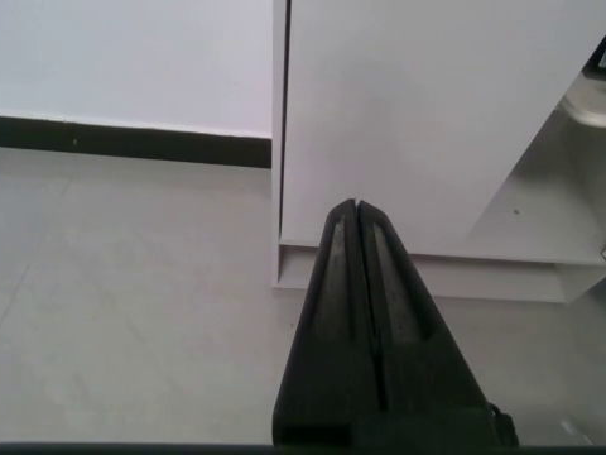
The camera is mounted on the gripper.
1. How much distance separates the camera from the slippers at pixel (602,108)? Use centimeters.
I'd say 38.1cm.
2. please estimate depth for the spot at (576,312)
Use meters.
That's 0.687m.
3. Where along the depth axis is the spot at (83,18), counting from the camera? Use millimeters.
Looks like 608mm.
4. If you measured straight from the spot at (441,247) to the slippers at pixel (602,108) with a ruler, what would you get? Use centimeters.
Around 24.6cm, point to point.
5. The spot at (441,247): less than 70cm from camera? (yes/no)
yes
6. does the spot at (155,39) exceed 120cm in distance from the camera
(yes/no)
no
